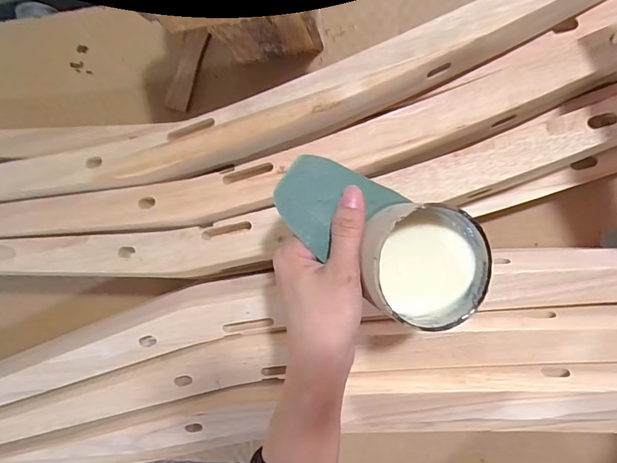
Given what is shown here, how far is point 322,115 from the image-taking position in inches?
14.82

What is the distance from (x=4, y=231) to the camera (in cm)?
42.3

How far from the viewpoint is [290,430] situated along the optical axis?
26.4 cm

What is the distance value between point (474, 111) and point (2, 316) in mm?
639

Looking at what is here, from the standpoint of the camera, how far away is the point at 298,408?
0.262 metres

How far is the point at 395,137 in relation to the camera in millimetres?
374

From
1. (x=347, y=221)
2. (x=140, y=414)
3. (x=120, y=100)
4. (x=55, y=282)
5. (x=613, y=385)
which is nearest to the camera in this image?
(x=347, y=221)

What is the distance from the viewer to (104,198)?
0.407 metres

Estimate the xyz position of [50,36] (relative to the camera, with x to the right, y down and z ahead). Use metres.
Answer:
(-0.314, -0.237, 0.499)

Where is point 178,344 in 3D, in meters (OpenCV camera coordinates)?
(-0.134, 0.116, 0.421)

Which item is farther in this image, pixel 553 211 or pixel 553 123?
pixel 553 211

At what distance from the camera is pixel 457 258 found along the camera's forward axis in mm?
286

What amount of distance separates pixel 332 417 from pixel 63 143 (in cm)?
42.3

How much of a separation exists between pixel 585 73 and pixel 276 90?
0.891 feet

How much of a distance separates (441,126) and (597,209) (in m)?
0.214

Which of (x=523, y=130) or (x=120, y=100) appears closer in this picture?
(x=523, y=130)

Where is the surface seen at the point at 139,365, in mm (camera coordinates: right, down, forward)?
(-176, 140, 428)

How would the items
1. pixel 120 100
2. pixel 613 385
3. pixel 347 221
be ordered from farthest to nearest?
pixel 120 100
pixel 613 385
pixel 347 221

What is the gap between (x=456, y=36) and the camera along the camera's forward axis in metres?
0.368

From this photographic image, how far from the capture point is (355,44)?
0.466m

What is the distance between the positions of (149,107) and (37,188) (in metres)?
0.156

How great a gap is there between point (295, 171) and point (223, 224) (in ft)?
0.482
